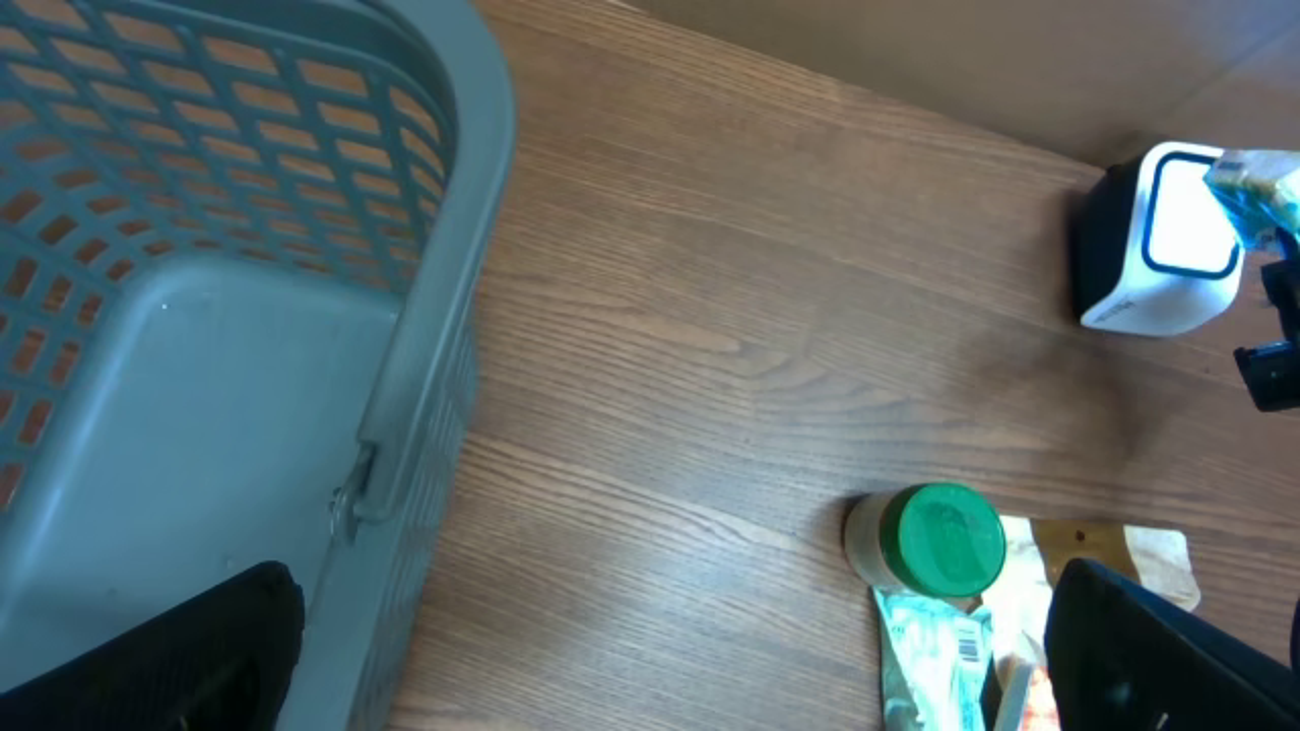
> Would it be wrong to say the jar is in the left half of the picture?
yes
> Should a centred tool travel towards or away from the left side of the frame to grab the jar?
away from
